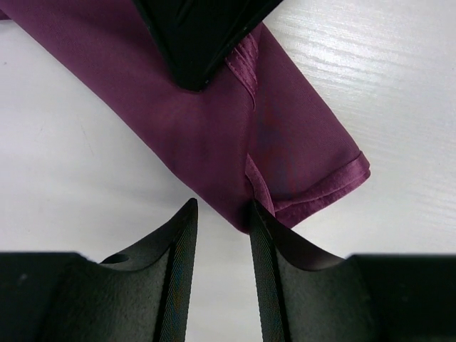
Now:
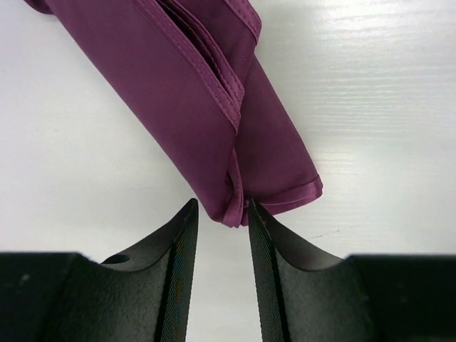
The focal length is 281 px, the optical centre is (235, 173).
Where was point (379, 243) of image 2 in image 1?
hidden
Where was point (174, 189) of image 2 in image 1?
[151, 174]
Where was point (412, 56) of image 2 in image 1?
out of view
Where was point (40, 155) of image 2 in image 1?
out of view
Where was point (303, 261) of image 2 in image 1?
on the gripper
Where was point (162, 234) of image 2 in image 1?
on the gripper
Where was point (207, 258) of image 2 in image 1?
hidden
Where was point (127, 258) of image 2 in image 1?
on the gripper
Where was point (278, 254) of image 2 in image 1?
on the gripper
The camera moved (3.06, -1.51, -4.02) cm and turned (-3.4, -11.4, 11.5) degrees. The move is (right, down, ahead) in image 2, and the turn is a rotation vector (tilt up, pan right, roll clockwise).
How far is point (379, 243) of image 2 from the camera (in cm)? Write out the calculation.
Same point in image 1: hidden, so can't triangulate
Depth by eye ≈ 21.1 cm
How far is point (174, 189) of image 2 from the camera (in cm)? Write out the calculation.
Same point in image 1: (151, 174)
Lens distortion: small
Without the rotation = (151, 174) rotated by (3.4, 11.4, -11.5) degrees = (209, 168)
Shift in x = 209 − 174 = 35 px
Pixels from centre = 209 − 235 = -26 px
Depth = (focal length × move right − pixels from centre × move ahead) / shift = (281 × 3.06 − (-26) × (-4.02)) / 35 = (859.86 − 104.52) / 35 = 755.34 / 35 = 21.6 cm
